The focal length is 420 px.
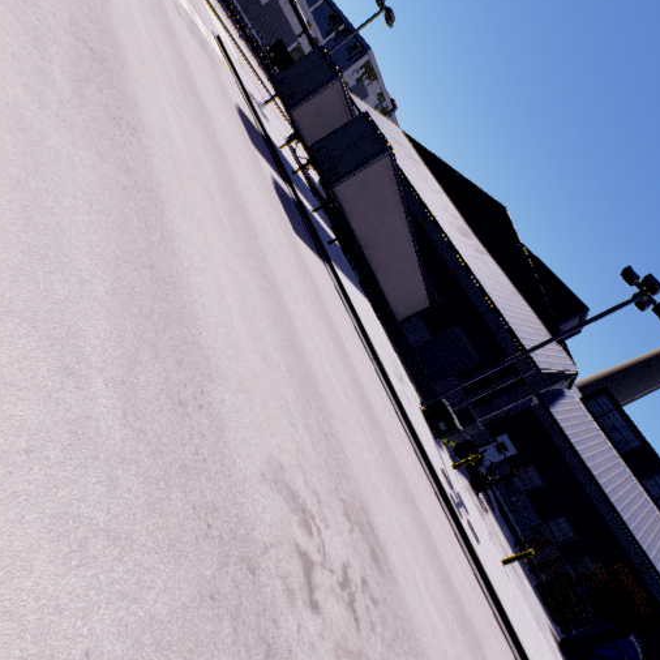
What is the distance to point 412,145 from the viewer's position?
35.0 m

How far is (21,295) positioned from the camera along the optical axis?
10.3 feet

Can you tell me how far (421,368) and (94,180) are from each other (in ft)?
86.1

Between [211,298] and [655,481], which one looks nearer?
[211,298]

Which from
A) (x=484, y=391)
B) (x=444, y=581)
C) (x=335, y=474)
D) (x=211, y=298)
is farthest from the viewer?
(x=484, y=391)

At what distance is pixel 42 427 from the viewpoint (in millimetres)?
2739

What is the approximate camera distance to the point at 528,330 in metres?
23.7

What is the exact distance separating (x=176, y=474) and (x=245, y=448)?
4.29ft

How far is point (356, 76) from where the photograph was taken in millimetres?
71944

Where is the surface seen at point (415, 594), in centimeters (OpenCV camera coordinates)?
(147, 463, 736)

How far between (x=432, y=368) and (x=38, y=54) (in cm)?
2685

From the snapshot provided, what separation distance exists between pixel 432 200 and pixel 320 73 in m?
11.7

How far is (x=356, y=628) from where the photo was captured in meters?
5.05

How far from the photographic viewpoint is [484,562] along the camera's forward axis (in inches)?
516

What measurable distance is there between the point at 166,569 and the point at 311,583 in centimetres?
218

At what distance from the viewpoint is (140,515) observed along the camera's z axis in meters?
3.09

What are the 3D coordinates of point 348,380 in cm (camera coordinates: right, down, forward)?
(47, 133, 1107)

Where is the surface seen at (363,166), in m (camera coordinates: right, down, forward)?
(1.26, -6.48, 16.79)

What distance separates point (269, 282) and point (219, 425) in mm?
5097

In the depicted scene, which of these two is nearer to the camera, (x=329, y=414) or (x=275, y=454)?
(x=275, y=454)

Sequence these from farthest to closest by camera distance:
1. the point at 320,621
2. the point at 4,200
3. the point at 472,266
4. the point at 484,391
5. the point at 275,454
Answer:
the point at 472,266 → the point at 484,391 → the point at 275,454 → the point at 320,621 → the point at 4,200

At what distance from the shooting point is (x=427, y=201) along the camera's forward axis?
26627mm
